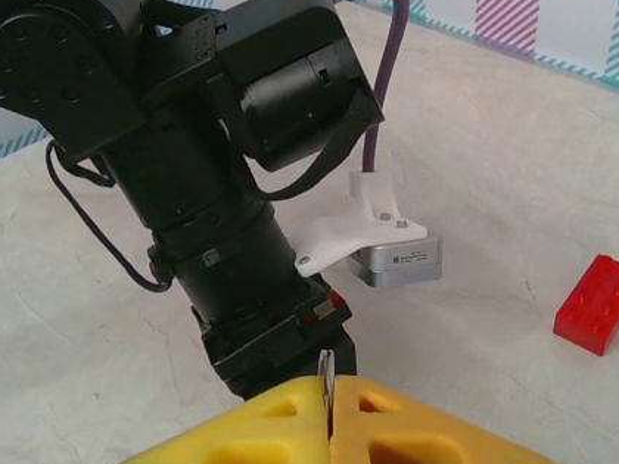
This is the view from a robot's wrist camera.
<question>What is the current distance between the fingertips and the red block at pixel x=597, y=305? In cm, please.</question>
<answer>31.7 centimetres.</answer>
